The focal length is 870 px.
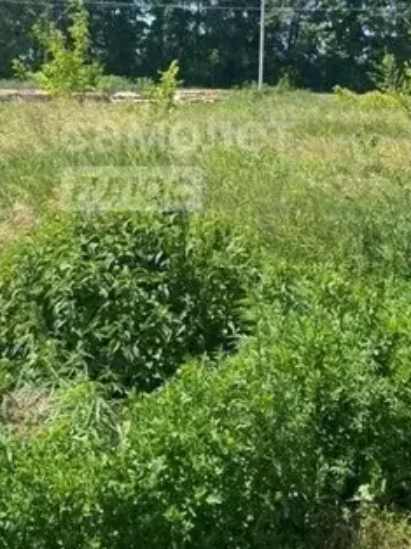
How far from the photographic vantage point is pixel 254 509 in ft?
10.6

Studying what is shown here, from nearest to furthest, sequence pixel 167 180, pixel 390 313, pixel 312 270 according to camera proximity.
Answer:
pixel 390 313
pixel 312 270
pixel 167 180

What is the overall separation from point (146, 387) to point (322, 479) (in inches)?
59.0

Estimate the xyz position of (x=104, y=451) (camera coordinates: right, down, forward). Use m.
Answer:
(-0.36, 0.62, 3.17)

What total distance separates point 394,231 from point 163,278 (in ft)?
6.30

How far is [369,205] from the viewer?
662cm

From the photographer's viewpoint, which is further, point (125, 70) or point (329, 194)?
point (125, 70)

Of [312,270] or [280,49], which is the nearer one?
[312,270]

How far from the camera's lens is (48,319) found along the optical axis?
16.1ft

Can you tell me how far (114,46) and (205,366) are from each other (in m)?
45.4

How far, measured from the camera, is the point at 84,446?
3210mm

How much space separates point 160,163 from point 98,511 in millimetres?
5267

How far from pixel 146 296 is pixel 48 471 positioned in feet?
6.82

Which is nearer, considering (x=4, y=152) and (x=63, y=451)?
(x=63, y=451)

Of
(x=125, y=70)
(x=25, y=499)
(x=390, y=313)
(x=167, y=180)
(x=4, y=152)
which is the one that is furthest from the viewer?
(x=125, y=70)

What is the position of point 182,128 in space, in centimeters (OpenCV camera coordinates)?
(-27, -171, 1004)

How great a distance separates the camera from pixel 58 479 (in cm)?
284

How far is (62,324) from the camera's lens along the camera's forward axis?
4817mm

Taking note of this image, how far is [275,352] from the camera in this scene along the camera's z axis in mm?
3744

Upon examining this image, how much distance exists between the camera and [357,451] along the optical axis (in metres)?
3.63

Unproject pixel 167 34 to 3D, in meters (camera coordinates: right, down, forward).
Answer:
(-2.16, -13.59, 47.94)

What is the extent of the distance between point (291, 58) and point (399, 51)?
605 cm

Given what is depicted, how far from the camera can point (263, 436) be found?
3.32m
